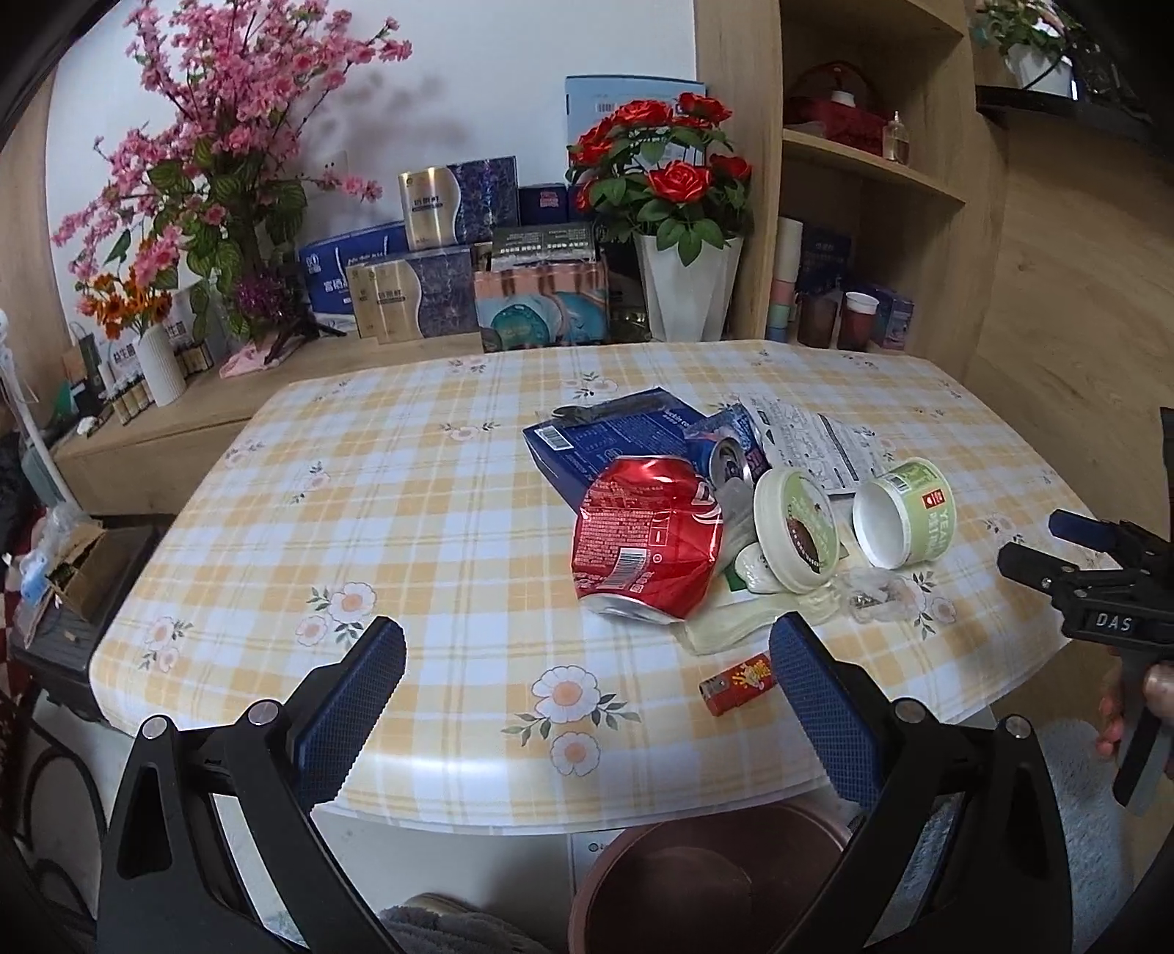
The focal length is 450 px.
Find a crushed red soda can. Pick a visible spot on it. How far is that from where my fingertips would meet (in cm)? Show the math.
Where the fingertips would meet: at (583, 605), depth ≈ 13.1 cm
Crushed red soda can: at (646, 544), depth ≈ 27.4 cm
Ahead = object depth - fingertip depth = 27.4 - 13.1 = 14.3 cm
Right of the fingertips ≈ 3.8 cm
Down from the fingertips ≈ 0.0 cm
Straight-line distance = √(ahead² + right² + down²) = √(14.3² + 3.8² + 0.0²) = 14.8 cm
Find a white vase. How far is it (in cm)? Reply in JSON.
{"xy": [687, 299], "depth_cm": 63.8}
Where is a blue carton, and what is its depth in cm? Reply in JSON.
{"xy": [572, 455], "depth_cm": 35.8}
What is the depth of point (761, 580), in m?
0.29
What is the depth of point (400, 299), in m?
0.74
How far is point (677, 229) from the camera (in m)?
0.52
